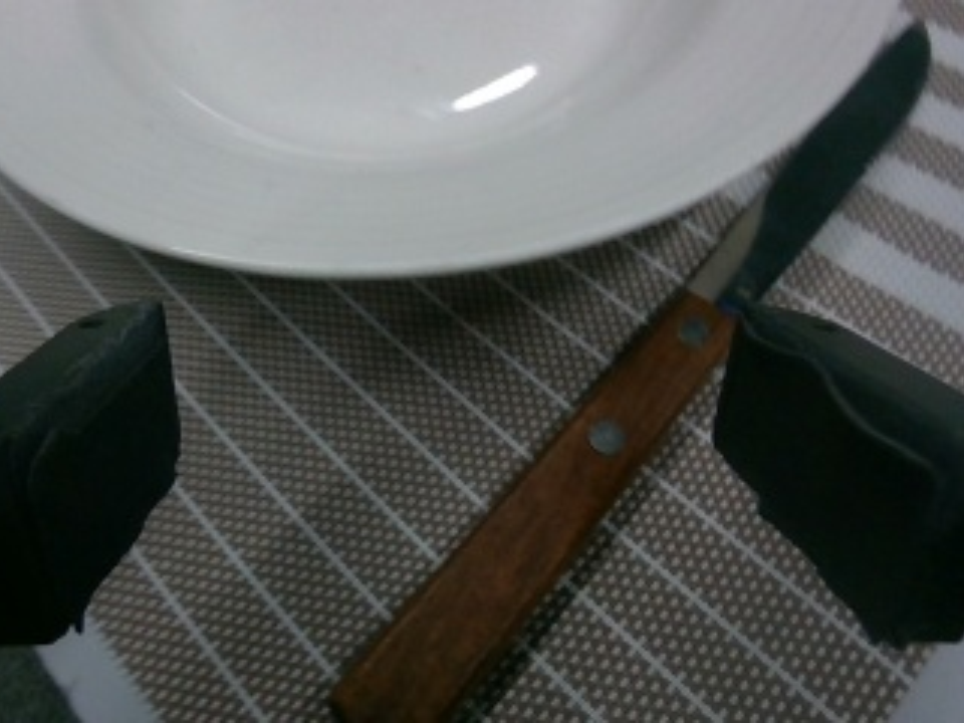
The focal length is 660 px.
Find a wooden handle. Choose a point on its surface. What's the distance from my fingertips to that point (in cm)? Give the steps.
Where the fingertips would meet: pixel (461, 372), depth ~ 11.2 cm
Wooden handle: pixel (441, 646), depth ~ 10.2 cm
Forward = object depth - fingertip depth = 10.2 - 11.2 = -1.0 cm
Right of the fingertips ~ -0.4 cm
Down from the fingertips ~ 4.3 cm
Distance = sqrt(forward**2 + right**2 + down**2) = sqrt((-1.0)**2 + (-0.4)**2 + 4.3**2) = 4.4 cm
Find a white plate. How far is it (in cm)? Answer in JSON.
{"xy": [281, 137], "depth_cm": 15.8}
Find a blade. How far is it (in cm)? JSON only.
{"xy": [778, 224], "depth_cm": 14.0}
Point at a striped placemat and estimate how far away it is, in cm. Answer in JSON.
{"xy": [375, 396], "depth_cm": 13.4}
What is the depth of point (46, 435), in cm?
6.7
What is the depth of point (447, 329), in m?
0.139
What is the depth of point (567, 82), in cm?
16.1
